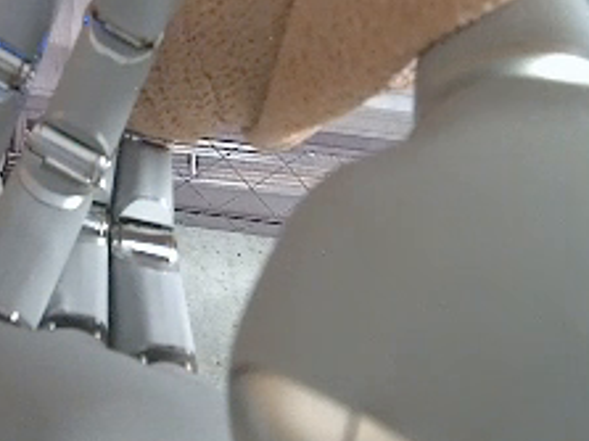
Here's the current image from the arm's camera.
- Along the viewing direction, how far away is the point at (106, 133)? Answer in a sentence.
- The range from the camera to the point at (106, 133) is 4.1 inches.
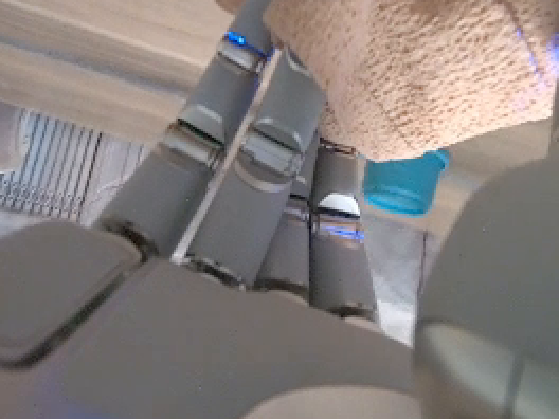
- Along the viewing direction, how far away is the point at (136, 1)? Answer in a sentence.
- The range from the camera to the point at (136, 1) is 11.3 inches.
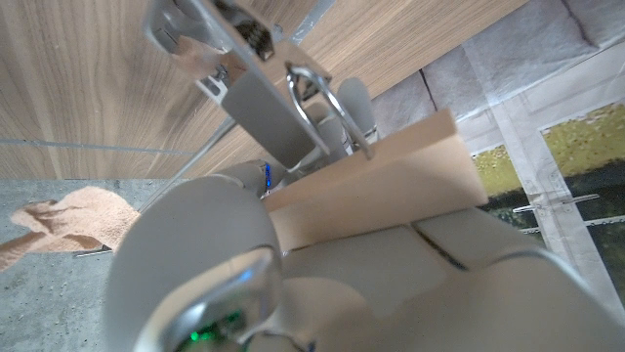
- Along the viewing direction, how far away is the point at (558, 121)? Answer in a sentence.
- The range from the camera to the point at (558, 121) is 12.0 inches.
